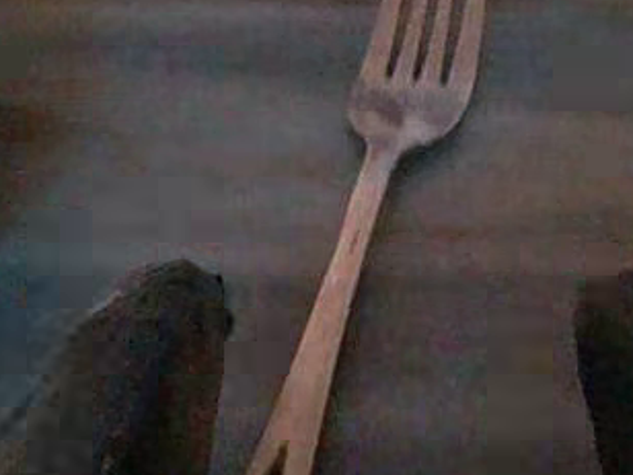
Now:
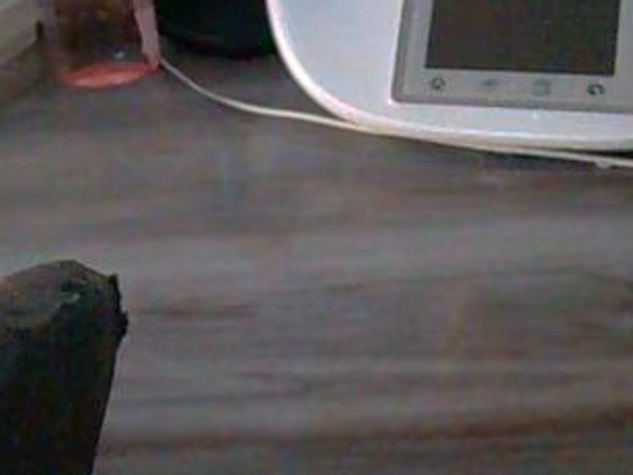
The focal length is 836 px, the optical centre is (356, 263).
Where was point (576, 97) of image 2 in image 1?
out of view
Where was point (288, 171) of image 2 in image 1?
out of view
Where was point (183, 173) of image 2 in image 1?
out of view
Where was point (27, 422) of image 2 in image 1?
on the gripper
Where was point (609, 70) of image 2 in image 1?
out of view
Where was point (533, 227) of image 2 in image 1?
out of view
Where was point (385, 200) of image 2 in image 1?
out of view
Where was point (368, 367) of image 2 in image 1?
out of view
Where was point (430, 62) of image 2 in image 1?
out of view
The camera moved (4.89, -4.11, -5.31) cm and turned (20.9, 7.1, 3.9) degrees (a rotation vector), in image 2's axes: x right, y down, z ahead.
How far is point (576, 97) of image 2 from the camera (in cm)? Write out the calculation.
Same point in image 1: out of view, so can't triangulate
Depth ~ 37.6 cm
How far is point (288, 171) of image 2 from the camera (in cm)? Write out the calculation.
Same point in image 1: out of view, so can't triangulate
Depth ~ 41.0 cm
